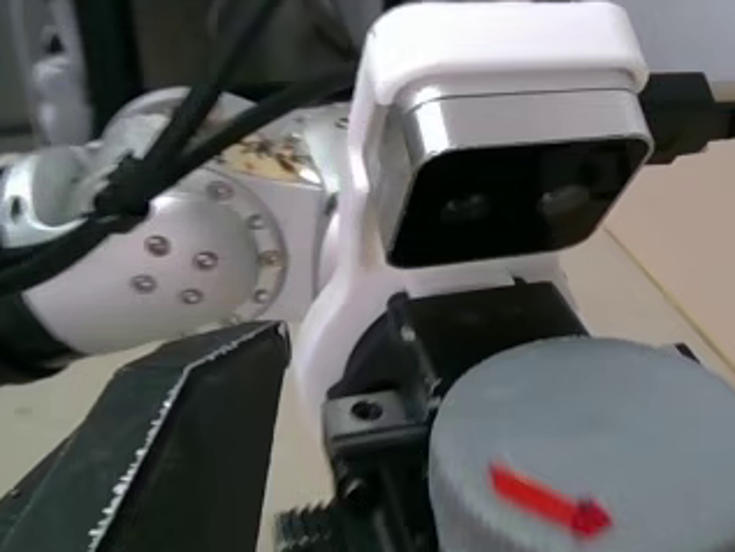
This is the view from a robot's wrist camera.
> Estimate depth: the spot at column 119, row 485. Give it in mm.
68
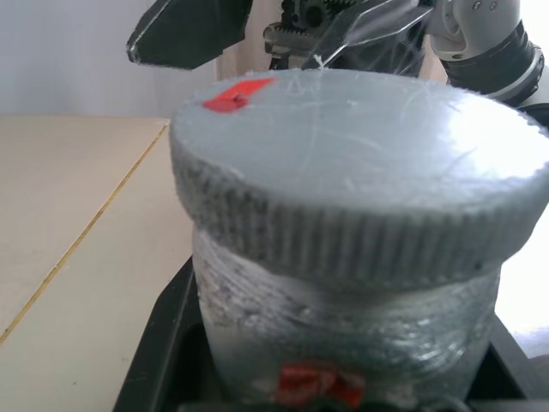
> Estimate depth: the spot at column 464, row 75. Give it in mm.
236
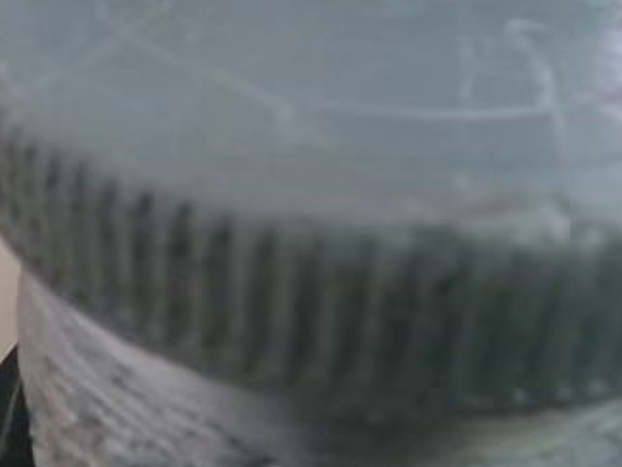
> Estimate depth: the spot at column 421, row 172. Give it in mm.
51
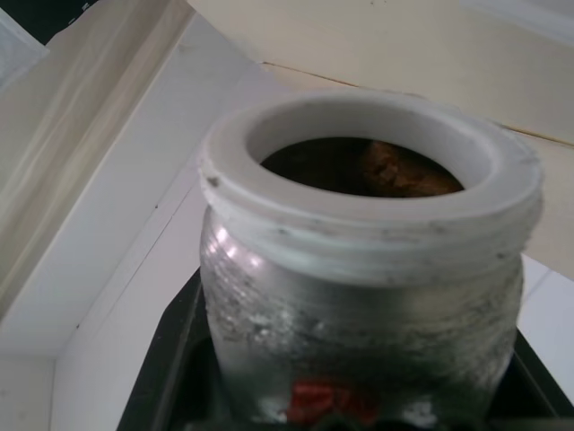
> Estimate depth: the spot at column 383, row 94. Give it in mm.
64
